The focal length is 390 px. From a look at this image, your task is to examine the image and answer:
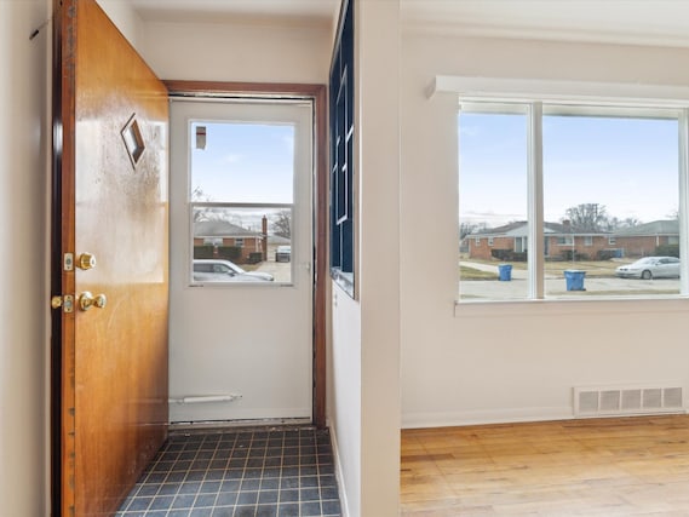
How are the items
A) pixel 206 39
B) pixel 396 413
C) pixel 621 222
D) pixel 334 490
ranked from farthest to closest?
pixel 621 222, pixel 206 39, pixel 334 490, pixel 396 413

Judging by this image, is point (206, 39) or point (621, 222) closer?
point (206, 39)

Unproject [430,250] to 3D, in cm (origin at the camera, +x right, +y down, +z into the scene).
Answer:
(54, -5, 246)

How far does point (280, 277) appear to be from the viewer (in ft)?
8.07

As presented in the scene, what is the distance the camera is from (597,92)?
100 inches

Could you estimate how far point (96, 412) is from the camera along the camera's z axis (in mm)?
1485

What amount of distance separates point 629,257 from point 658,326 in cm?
49

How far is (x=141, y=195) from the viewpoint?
6.10ft

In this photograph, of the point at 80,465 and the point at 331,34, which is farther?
the point at 331,34

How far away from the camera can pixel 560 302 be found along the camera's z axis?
8.39 ft

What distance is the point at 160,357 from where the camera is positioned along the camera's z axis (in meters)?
2.15

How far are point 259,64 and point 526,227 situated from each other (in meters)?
1.99

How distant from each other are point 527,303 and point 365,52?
1.95 m

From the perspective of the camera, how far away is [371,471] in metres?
1.26

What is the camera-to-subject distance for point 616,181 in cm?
272

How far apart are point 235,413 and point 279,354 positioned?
0.46 metres

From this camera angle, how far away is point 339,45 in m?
1.78

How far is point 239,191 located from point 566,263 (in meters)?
2.21

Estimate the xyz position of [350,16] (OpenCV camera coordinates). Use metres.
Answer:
(0.02, -0.91, 1.45)

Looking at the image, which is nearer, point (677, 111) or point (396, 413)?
point (396, 413)

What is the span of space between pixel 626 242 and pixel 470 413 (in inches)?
63.1

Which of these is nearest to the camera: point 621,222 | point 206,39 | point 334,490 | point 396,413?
point 396,413

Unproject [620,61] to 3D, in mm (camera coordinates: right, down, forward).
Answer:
(1785, -1279, 2586)
